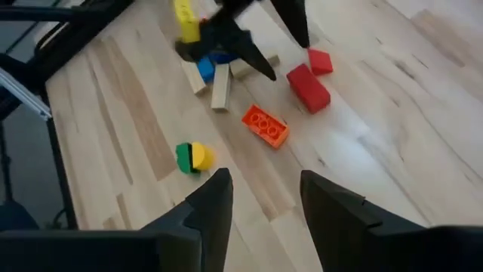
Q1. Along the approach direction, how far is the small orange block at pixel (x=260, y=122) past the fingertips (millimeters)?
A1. 236 mm.

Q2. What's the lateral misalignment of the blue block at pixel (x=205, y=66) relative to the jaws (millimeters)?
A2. Left 81 mm.

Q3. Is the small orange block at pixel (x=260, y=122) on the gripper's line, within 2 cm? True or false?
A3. False.

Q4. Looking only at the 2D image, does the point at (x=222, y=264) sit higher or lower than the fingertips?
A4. Lower.

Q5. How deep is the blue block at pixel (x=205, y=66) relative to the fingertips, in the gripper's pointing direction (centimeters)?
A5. 33.5 cm.

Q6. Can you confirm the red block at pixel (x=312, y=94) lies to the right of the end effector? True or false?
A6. True.

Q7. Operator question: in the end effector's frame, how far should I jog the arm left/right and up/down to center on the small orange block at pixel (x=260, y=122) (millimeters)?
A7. Right 9 mm, down 45 mm.

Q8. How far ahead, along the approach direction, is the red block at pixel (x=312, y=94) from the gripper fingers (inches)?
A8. 8.9 in.

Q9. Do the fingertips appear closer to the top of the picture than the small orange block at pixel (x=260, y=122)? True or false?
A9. False.

